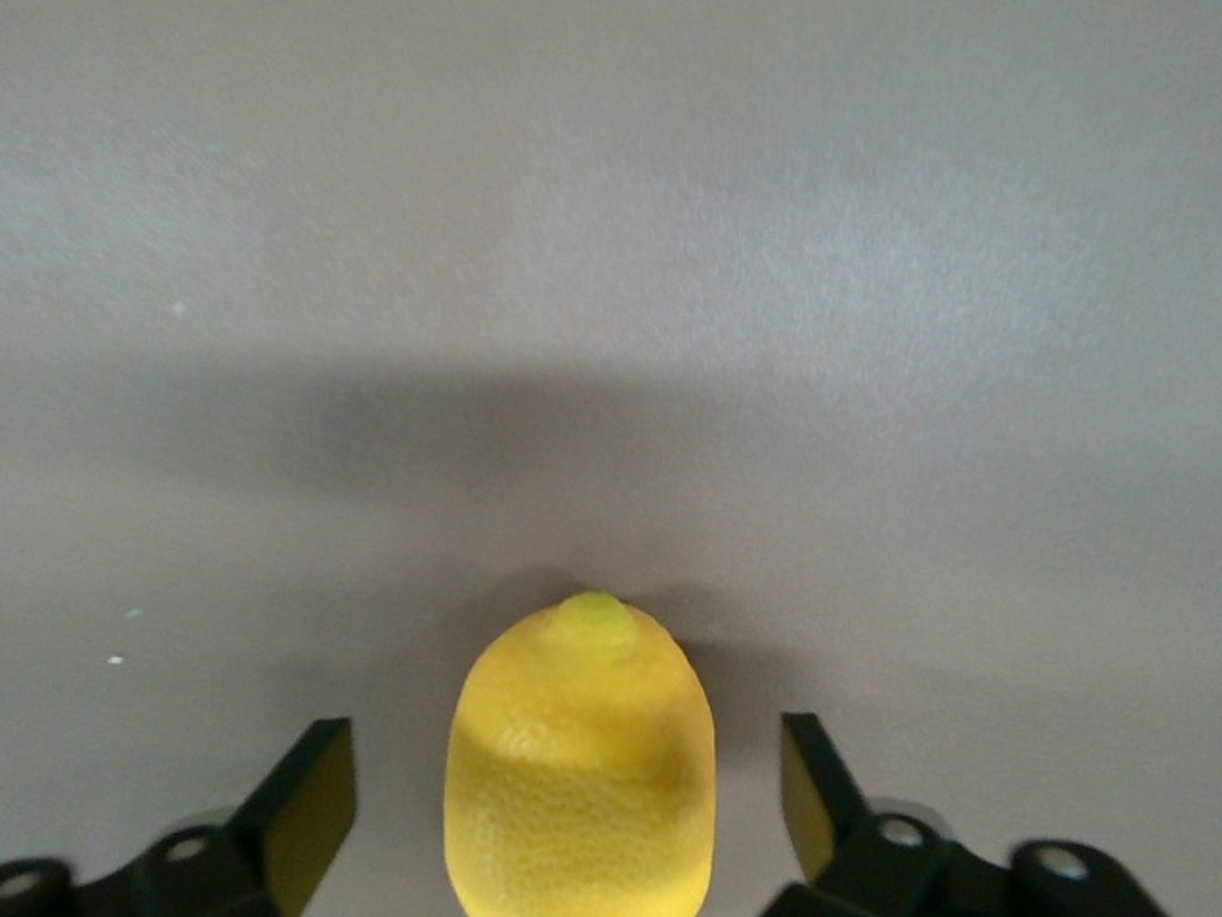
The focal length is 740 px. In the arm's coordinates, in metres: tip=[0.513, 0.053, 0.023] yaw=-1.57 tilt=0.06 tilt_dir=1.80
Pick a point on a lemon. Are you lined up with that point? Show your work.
Lemon: pixel (579, 765)
Going straight down, the gripper lands at: (567, 730)
Error right in the picture: about 0.005 m
Error up in the picture: about 0.005 m (as if seen from straight overhead; perspective puts the point's pixel below the landing spot)
Picture right, in the arm's axes = (cos(yaw), sin(yaw)) = (cos(-1.57), sin(-1.57)) = (0.001, -1.000)
Picture up, in the arm's axes = (-sin(yaw), cos(yaw)) = (1.000, 0.001)
Move = error right * picture right + error up * picture up = 0.005 * (0.001, -1.000) + 0.005 * (1.000, 0.001) = (0.005, -0.005) m
Target = tip + move = (0.513, 0.053) + (0.005, -0.005) = (0.518, 0.048) m
Distance to move = sqrt(0.005^2 + (-0.005)^2) = 0.007 m
Lined up (within 0.02 m)? 0.007 < 0.02, so yes
